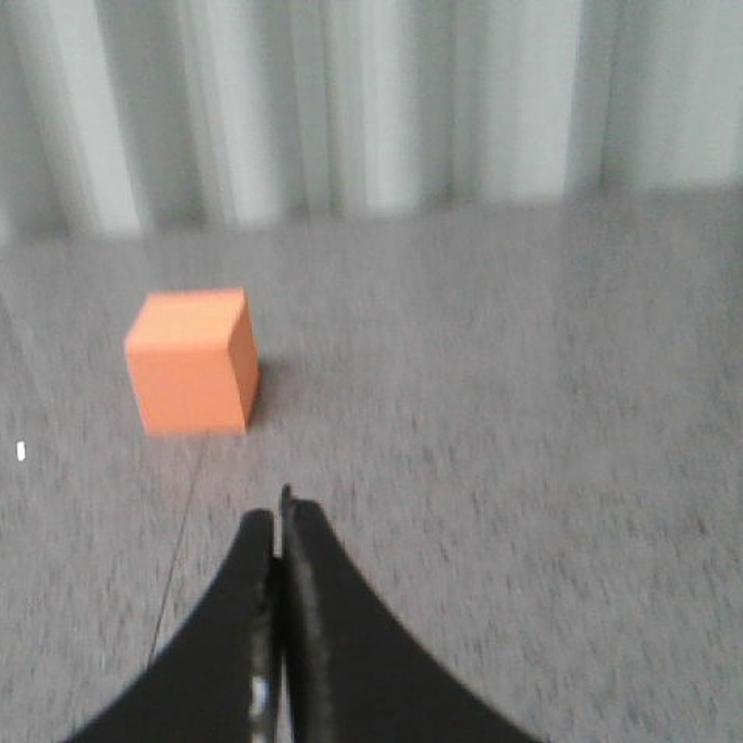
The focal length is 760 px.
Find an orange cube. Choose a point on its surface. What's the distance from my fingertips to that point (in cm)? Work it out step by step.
Where the fingertips would meet: at (288, 562), depth ≈ 11.7 cm
Orange cube: at (189, 341), depth ≈ 41.4 cm
Ahead = object depth - fingertip depth = 41.4 - 11.7 = 29.7 cm
Right of the fingertips ≈ -4.6 cm
Down from the fingertips ≈ -3.9 cm
Total distance = √(ahead² + right² + down²) = √(29.7² + (-4.6)² + (-3.9)²) = 30.3 cm
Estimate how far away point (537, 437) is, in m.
0.403
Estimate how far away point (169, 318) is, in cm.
44.2
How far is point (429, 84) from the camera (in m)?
0.654
